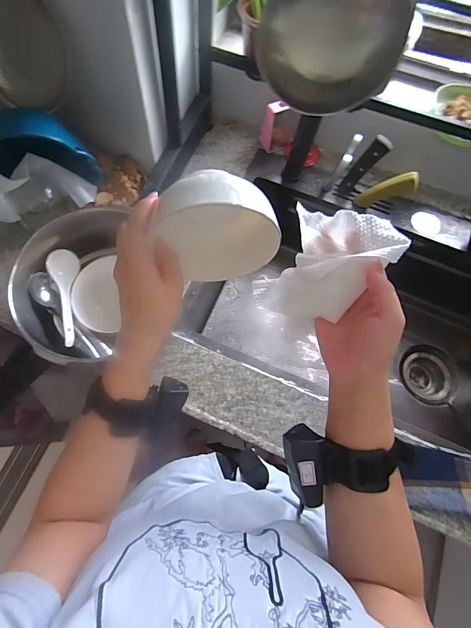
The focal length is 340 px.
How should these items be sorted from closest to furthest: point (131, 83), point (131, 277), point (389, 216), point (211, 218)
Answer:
point (131, 277) → point (211, 218) → point (131, 83) → point (389, 216)

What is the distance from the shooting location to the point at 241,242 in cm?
40.3

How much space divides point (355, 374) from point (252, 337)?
0.49 metres

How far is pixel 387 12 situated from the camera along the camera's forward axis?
20.7cm

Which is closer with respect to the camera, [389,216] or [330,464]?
[330,464]

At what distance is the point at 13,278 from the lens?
441mm

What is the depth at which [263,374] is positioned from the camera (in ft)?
1.86

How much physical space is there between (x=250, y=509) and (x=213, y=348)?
27.1 cm

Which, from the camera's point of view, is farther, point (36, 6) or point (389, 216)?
point (389, 216)

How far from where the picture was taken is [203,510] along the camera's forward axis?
315mm

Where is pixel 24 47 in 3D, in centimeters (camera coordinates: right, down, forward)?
(-28.6, -36.2, 42.1)

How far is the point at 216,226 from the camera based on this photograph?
0.39m

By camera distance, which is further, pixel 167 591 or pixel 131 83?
pixel 131 83

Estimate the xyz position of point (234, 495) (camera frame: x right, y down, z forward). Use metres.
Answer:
(-0.003, 0.185, 0.356)

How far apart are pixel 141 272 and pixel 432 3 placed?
773 millimetres

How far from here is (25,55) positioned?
42.7 centimetres

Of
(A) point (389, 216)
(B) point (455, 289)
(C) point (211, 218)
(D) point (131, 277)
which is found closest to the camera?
(D) point (131, 277)

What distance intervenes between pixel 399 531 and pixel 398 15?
39.7 centimetres

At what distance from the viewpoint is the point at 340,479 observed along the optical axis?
1.072ft

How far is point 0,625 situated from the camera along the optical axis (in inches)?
8.04

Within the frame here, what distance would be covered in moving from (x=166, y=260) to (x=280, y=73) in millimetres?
180

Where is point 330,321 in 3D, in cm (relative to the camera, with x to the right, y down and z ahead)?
(9.1, 0.6, 33.6)

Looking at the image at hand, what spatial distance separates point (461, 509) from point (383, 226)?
0.46m
